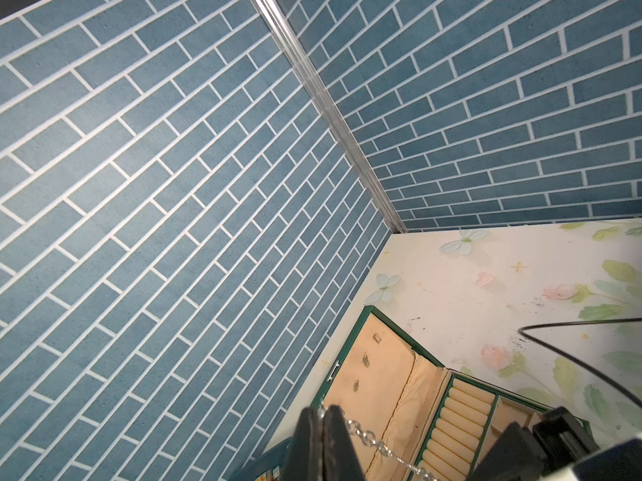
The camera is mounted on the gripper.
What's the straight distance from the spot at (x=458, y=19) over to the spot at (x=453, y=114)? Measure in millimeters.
I'd say 157 mm.

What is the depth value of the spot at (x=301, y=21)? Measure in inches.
The camera is 25.2 in from the spot at (x=301, y=21).

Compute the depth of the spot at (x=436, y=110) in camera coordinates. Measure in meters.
Around 0.601 m.

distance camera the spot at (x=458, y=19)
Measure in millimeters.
475 mm or so.

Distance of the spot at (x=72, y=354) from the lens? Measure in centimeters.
Close to 42.7 cm.

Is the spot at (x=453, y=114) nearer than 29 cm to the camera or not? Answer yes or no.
no

